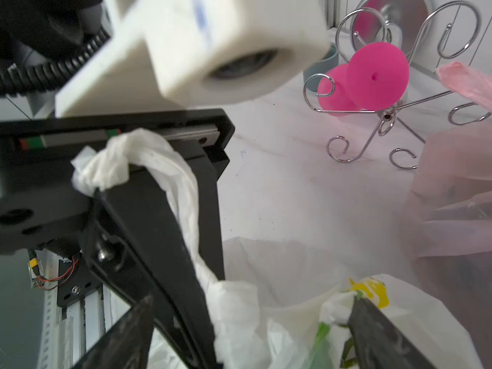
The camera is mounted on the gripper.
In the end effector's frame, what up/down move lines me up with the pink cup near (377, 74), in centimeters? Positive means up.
4.3
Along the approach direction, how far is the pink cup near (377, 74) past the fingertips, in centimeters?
27.5
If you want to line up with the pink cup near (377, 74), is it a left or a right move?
right
